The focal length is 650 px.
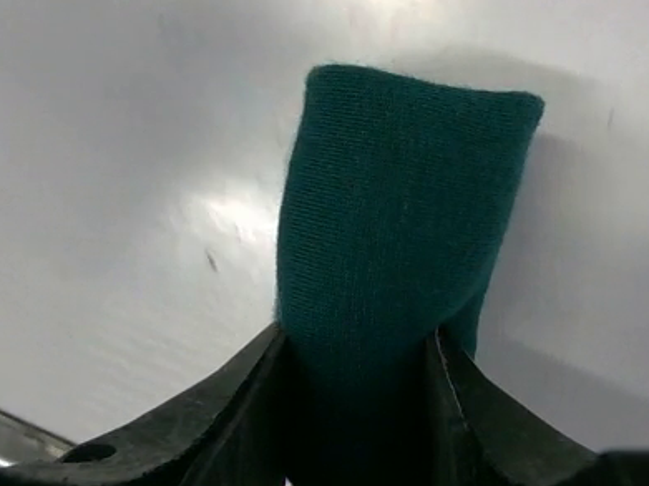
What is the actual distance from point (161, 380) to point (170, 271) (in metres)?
0.036

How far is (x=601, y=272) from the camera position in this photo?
17.2 cm

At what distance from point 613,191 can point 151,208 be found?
133mm

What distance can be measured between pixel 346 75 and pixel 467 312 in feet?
0.175

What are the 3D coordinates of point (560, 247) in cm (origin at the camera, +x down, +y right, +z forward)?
(0.1, 6.5, 17.4)

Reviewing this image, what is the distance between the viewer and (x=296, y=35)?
0.599 ft

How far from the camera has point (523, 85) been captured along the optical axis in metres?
0.170

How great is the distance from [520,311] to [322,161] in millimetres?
83

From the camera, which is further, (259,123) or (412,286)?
(259,123)

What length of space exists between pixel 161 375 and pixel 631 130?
15.6 centimetres

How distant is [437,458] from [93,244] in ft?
0.451

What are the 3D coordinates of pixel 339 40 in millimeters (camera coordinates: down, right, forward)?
(-55, 4, 180)

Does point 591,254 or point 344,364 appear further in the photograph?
point 591,254

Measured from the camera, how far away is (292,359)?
0.424ft

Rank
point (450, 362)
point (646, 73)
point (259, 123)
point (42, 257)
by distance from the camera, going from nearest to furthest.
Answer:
point (450, 362) → point (646, 73) → point (259, 123) → point (42, 257)

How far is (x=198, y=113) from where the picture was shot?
0.633 feet

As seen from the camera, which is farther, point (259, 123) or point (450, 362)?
point (259, 123)

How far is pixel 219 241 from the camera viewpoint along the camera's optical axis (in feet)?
0.649

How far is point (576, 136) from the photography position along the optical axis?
0.553 ft

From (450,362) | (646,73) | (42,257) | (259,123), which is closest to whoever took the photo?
(450,362)

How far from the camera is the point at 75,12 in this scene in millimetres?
197

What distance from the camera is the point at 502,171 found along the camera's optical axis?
126 millimetres

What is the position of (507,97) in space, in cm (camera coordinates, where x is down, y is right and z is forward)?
(-2.9, 3.6, 12.7)
